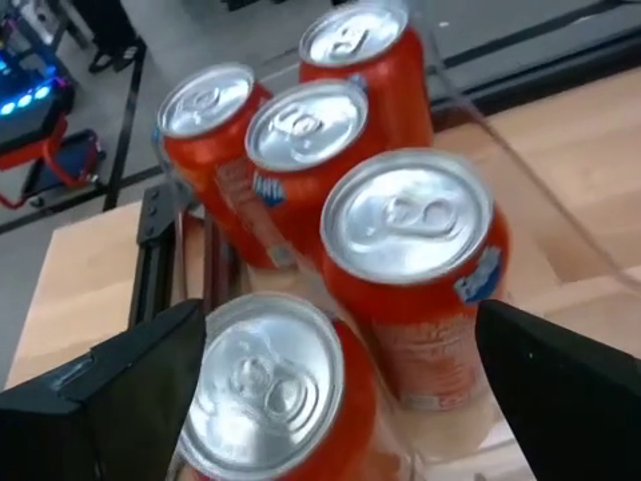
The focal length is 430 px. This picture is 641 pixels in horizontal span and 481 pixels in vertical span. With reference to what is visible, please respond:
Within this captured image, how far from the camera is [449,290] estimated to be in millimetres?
142

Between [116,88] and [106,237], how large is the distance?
241.7 centimetres

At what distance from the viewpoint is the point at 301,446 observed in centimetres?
11.9

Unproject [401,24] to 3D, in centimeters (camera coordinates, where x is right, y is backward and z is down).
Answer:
(3.9, -21.5, -10.5)

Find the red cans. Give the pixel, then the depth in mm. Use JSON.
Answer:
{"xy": [411, 267], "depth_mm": 141}

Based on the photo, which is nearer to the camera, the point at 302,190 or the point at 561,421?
the point at 561,421

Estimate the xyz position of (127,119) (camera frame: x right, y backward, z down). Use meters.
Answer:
(-1.000, -2.168, -0.626)

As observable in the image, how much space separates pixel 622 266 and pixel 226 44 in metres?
2.463

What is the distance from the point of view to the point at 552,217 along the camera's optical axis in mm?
273

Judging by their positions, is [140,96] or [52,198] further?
[140,96]

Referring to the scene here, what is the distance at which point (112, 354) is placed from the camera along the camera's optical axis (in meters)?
0.072

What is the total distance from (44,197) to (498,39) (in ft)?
6.786

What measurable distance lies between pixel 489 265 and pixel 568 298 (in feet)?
0.417

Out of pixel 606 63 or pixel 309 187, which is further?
pixel 606 63

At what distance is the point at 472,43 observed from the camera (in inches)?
66.69

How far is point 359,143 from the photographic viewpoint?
18.2 centimetres

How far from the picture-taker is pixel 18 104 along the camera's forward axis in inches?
89.90

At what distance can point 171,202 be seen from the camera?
0.337 metres
